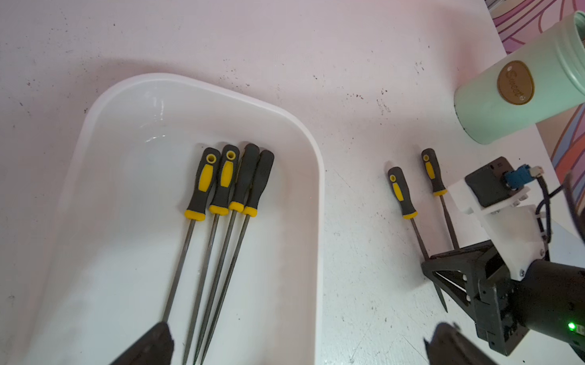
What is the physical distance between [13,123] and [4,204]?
57mm

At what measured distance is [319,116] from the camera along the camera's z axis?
12.71 inches

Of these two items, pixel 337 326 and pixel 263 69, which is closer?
pixel 337 326

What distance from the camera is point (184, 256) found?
0.222 m

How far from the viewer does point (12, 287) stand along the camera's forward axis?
0.592 ft

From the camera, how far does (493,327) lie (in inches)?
8.95

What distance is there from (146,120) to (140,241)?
0.092 metres

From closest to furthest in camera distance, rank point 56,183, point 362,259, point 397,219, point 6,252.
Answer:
point 6,252
point 56,183
point 362,259
point 397,219

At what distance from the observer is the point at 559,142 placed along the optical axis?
55.4 centimetres

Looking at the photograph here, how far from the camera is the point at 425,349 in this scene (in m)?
0.293

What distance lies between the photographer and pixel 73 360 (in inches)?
7.13

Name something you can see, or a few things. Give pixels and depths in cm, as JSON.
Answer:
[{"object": "storage box", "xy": [313, 200], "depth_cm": 22.8}]

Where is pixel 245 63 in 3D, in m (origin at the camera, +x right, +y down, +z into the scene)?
(-0.052, -0.124, 0.302)

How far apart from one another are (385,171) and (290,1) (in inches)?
9.59

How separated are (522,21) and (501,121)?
0.383 meters

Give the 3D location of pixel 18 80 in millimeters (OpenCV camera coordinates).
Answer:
(-211, -74, 214)

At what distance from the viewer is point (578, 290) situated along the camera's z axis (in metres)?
0.196
